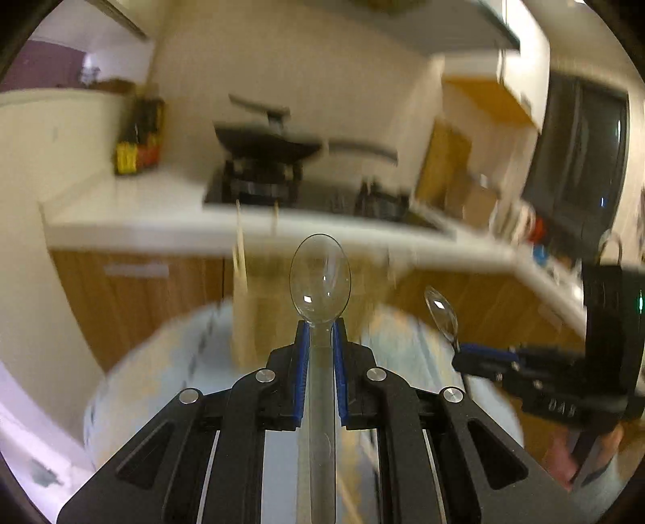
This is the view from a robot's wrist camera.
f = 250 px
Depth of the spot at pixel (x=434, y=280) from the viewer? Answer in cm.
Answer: about 67.8 centimetres
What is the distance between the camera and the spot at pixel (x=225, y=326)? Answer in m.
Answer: about 0.346 metres
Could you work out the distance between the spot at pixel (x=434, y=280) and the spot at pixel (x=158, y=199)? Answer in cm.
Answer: about 74.5 centimetres
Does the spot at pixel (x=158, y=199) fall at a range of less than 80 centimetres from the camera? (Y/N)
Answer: Y
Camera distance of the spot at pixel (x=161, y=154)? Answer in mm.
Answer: about 727 millimetres
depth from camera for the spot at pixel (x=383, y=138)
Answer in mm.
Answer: about 992 millimetres
